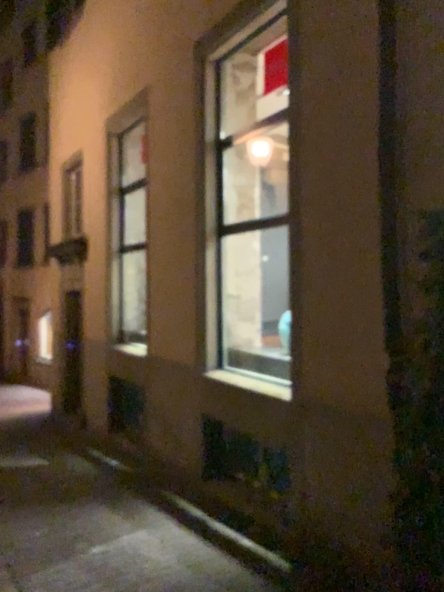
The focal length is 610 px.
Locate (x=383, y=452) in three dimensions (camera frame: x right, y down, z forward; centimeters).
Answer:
(99, 96, 379)

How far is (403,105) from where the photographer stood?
355cm

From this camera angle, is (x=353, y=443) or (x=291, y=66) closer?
(x=353, y=443)

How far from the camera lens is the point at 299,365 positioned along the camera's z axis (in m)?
4.48

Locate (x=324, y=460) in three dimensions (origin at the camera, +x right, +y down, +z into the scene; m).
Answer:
(0.70, 1.12, 4.21)

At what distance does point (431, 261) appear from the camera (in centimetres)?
289

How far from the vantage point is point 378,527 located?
12.6 feet

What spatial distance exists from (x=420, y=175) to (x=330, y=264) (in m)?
0.92

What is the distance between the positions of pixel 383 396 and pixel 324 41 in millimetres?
2410

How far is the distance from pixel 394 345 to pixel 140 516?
277 centimetres

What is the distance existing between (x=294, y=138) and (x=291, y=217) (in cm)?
58

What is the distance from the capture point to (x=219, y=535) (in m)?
4.60

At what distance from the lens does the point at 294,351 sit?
4577mm

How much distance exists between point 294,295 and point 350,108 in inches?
55.2

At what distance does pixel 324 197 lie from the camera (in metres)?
4.14

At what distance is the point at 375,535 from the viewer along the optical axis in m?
3.84

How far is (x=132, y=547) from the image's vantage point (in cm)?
447

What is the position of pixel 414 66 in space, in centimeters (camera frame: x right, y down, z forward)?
(112, -134, 347)

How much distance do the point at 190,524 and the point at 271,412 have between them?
1.08m
